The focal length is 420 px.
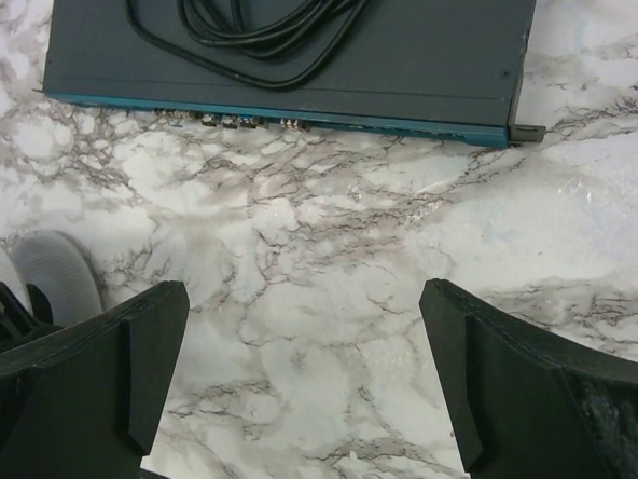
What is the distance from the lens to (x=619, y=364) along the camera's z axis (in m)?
0.075

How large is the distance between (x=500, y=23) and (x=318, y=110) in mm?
123

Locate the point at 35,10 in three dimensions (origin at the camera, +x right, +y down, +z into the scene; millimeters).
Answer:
(-344, -277, 505)

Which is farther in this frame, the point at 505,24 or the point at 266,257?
the point at 266,257

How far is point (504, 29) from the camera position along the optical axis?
0.240 m

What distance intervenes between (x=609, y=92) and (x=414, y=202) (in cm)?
13.6

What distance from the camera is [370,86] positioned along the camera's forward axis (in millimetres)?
276

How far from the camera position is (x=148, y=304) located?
118 millimetres

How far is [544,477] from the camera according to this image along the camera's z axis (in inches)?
2.92

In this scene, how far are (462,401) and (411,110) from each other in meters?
0.197

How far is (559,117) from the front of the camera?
26.6 cm

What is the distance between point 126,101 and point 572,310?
0.390 meters

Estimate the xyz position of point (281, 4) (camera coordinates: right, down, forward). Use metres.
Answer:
(-0.027, -0.170, 0.303)

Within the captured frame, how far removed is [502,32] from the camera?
24.1cm

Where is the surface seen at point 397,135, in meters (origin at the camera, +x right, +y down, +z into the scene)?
(0.058, -0.077, 0.313)

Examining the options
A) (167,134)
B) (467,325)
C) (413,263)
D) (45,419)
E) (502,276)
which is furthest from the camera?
(167,134)

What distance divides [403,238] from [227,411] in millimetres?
225

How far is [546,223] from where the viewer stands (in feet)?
0.888

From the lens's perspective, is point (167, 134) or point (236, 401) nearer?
point (236, 401)

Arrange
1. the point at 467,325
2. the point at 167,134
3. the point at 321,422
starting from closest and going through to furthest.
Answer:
the point at 467,325 → the point at 321,422 → the point at 167,134

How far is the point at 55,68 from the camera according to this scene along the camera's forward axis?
1.374 feet

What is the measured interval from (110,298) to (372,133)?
327 mm

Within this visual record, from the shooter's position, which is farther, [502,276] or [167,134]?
[167,134]
